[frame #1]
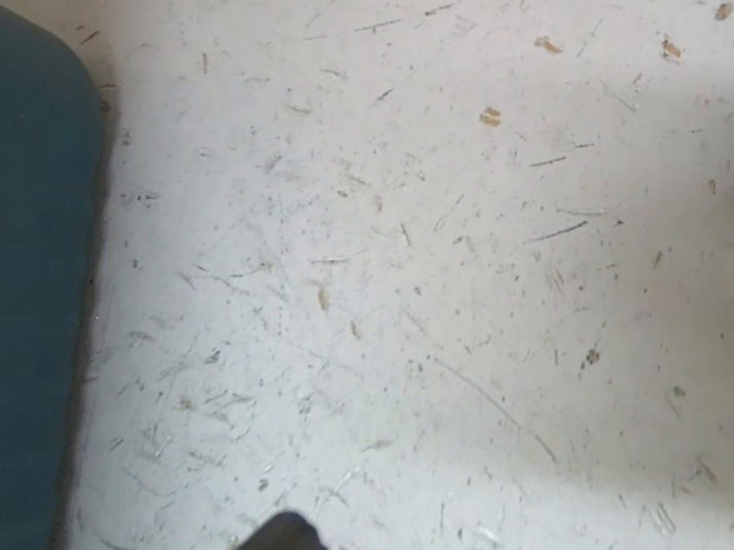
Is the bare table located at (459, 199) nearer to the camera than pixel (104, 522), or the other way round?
bare table located at (459, 199)
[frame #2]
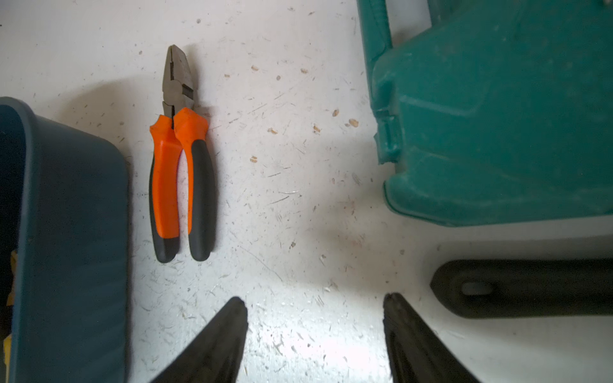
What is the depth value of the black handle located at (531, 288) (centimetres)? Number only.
10.2
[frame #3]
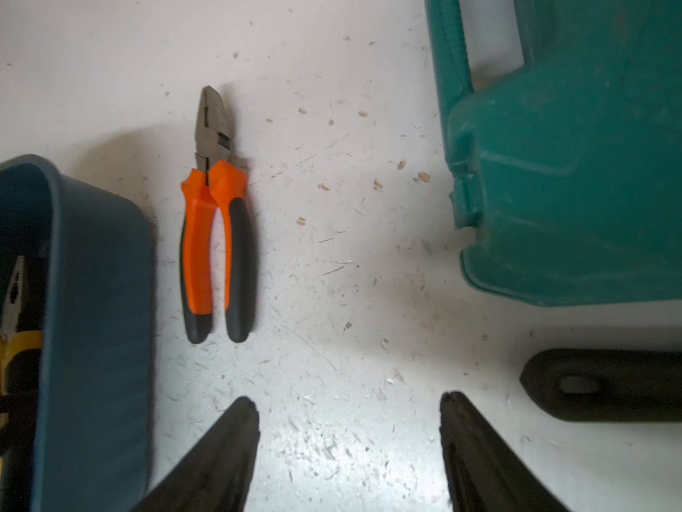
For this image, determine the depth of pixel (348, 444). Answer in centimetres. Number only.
15.6
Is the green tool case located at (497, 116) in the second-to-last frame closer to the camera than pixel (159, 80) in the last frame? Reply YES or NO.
YES.
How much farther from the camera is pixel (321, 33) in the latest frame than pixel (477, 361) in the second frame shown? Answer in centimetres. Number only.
7.7
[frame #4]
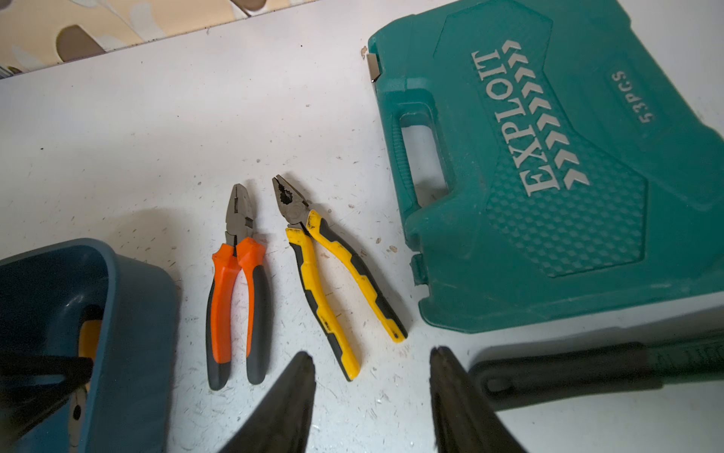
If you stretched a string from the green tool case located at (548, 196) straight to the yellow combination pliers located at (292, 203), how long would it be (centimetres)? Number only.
19.6
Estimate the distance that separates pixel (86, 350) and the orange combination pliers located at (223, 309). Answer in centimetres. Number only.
12.5
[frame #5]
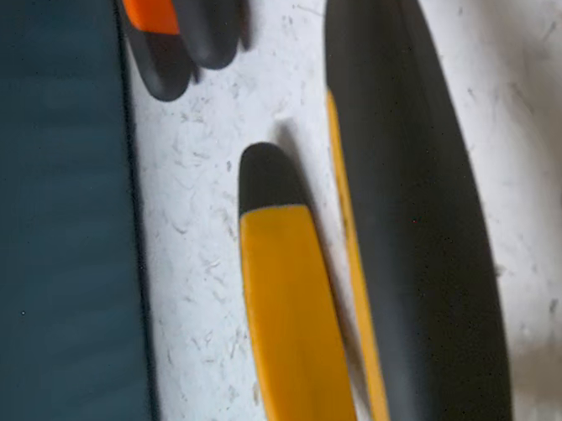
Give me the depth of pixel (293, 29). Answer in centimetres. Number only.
13.5
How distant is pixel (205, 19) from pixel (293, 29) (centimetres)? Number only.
2.5
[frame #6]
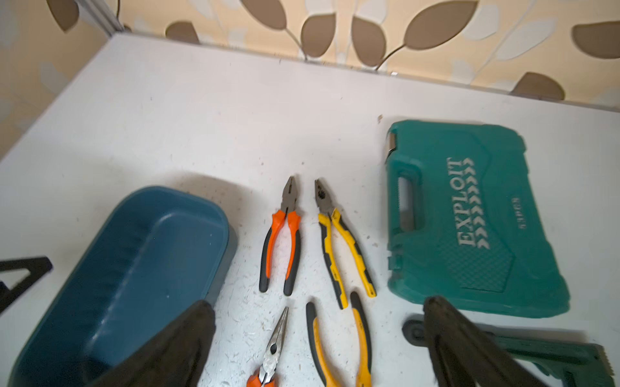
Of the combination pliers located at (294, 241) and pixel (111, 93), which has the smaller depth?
combination pliers located at (294, 241)
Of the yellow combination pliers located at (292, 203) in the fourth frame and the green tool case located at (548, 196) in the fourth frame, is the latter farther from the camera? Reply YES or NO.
NO.
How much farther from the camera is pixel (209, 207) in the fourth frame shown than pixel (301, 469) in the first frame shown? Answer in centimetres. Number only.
6.4
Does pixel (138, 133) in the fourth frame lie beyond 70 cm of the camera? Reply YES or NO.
NO.
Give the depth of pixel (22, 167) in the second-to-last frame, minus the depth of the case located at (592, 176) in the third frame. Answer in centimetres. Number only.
12.7
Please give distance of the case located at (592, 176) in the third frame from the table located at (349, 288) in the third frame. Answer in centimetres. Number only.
11.4
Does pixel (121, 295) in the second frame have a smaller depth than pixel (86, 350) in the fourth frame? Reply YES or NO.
YES.
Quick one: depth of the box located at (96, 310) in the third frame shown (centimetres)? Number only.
17.6
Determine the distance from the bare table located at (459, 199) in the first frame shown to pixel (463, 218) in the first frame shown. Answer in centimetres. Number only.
0.5
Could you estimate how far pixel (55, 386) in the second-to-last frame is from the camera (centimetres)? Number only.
22.4
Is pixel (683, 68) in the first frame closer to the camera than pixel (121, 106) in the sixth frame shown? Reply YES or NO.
YES.
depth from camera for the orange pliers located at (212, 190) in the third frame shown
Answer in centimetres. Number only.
18.2
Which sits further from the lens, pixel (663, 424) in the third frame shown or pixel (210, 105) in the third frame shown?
pixel (210, 105) in the third frame shown
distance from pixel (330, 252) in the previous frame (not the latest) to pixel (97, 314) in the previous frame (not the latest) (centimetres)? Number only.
12.3
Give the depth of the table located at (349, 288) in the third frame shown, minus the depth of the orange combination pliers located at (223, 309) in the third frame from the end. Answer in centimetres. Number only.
-5.0
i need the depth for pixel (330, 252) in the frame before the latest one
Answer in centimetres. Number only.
13.7
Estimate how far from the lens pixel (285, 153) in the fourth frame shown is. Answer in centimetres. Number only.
27.5
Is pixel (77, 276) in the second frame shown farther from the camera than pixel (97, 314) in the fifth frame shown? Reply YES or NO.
NO.
